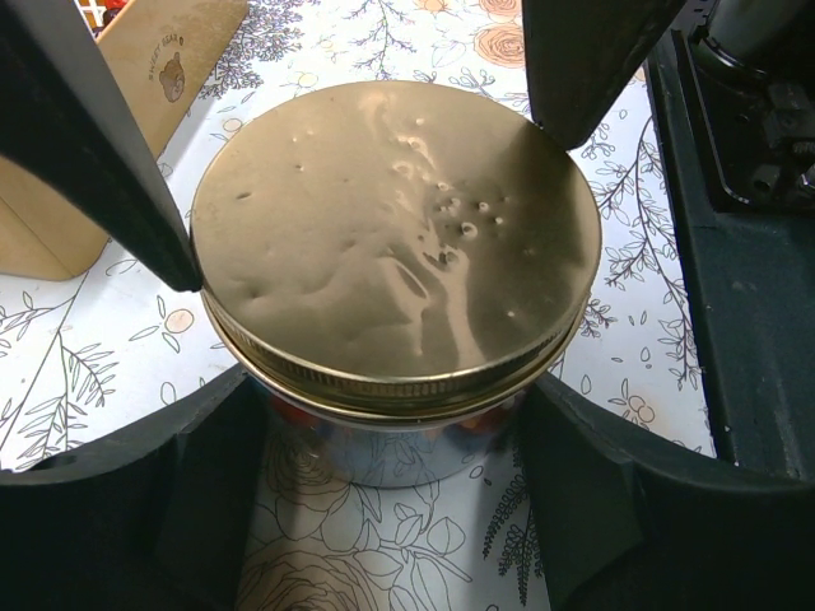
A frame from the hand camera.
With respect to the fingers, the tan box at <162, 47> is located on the left.
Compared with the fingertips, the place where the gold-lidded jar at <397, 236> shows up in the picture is higher.
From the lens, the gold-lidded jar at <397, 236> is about 4 in away.
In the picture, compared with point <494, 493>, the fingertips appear higher.
